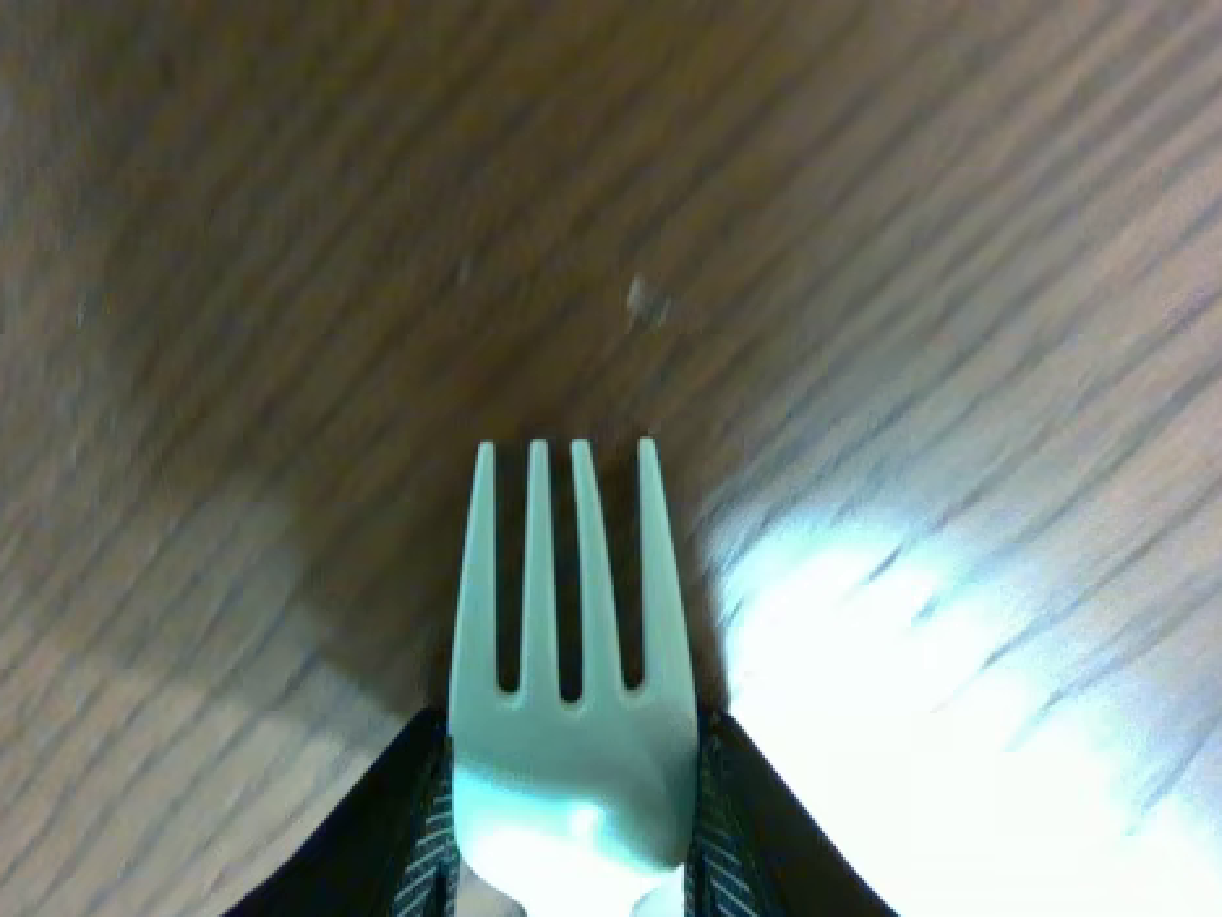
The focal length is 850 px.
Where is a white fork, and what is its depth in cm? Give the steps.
Location: (573, 769)
Edges: (449, 693), (692, 688)
Apparent size = √((692 - 449)² + (693 - 688)²) = 243 px
Real size ≈ 2.5 cm
Depth = focal length · real size / apparent size = 850 · 2.5 / 243 = 8.7 cm
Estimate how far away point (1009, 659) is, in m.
0.089
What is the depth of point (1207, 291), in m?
0.074
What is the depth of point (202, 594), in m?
0.089
